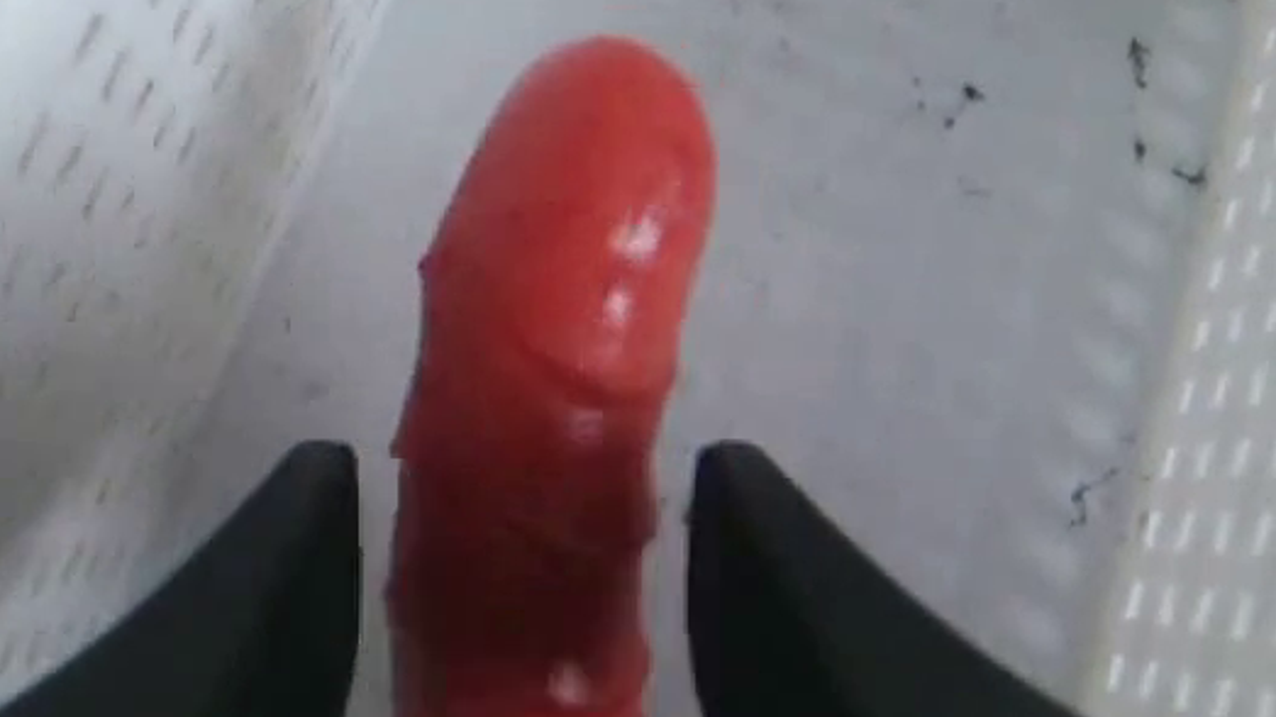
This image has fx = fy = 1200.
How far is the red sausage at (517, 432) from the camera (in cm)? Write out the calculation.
True size ≈ 2.3 cm
Edge pixels: (401, 419), (656, 448)
Size in the image = √((656 − 401)² + (448 − 419)²) = 257 px
Distance = focal length × true size / size in the image = 1200 × 2.3 / 257 = 10.7 cm
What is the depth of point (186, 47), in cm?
12.6
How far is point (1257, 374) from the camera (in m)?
0.156
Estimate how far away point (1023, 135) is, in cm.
18.2
